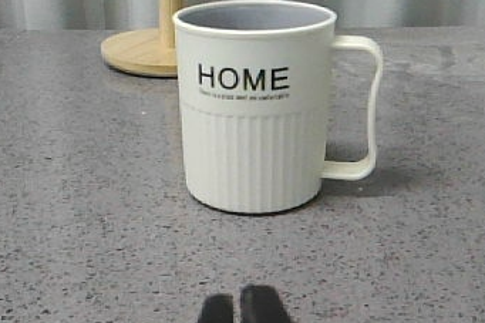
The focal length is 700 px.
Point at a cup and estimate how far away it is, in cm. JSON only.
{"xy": [253, 57], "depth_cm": 32.9}
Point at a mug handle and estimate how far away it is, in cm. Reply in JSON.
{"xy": [333, 168], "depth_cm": 38.6}
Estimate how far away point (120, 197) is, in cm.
38.5
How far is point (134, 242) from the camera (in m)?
0.339
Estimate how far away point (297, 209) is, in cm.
37.1
